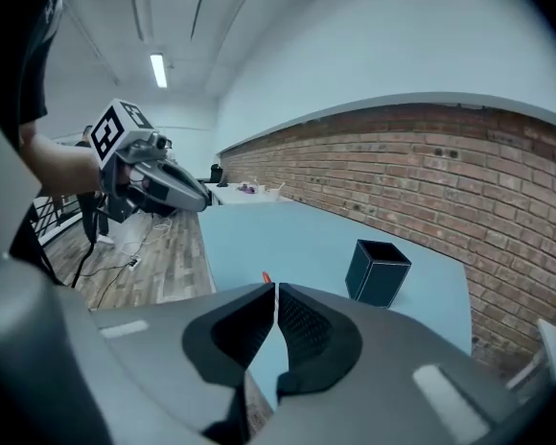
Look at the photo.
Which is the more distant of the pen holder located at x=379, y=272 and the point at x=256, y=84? the point at x=256, y=84
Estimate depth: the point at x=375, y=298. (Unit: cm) 24 centimeters
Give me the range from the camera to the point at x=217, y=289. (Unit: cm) 27 centimeters
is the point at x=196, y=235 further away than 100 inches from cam nope
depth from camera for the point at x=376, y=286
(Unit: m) 0.23 meters
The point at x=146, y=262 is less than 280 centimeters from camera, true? yep
